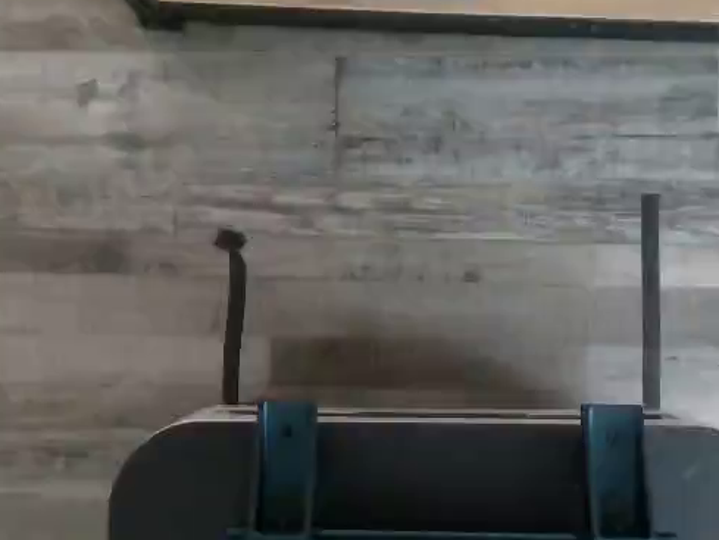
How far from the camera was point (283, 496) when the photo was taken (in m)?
0.633

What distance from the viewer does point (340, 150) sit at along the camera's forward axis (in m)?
0.996

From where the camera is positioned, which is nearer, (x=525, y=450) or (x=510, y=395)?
(x=525, y=450)

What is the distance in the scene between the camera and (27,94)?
1.019 m

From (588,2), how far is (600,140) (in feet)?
0.495

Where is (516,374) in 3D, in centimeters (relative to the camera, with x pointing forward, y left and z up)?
(97.9, -17.5, -11.6)

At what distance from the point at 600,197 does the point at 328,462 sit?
19.13 inches

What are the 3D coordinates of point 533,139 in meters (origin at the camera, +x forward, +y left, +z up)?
(0.986, -0.193, 0.146)

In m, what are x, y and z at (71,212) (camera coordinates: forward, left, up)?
(1.011, 0.324, 0.064)

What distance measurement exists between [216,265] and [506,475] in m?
0.466

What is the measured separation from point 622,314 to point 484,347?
0.157 meters

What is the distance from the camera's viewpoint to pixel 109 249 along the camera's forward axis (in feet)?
3.305

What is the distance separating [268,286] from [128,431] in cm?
22.5

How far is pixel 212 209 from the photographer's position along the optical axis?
1.002 meters

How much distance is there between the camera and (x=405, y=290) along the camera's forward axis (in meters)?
0.987

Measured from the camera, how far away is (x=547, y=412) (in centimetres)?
72.4

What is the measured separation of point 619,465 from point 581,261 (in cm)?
38.1

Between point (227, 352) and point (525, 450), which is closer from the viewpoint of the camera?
point (525, 450)

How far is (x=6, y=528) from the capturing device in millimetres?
1001

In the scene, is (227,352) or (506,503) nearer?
(506,503)

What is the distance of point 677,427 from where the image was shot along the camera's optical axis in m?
0.645
